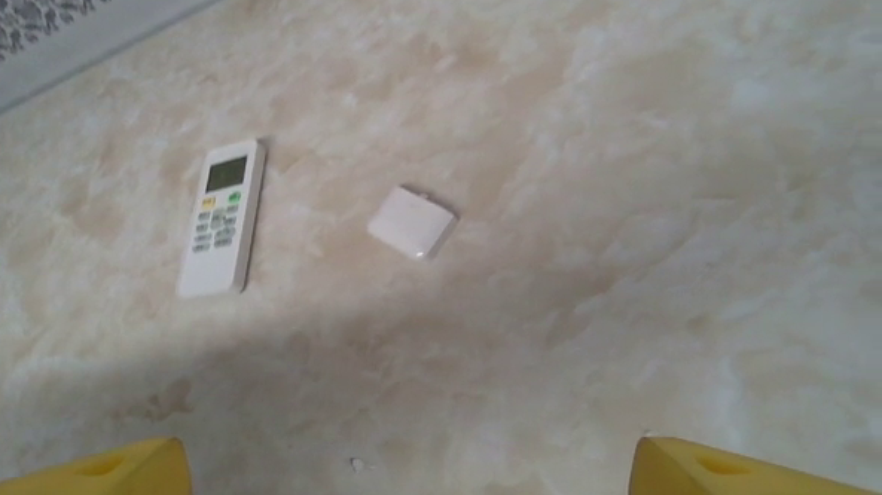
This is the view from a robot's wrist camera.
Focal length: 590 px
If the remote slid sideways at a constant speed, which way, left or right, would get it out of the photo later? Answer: right
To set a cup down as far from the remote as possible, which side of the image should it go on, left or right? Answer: right
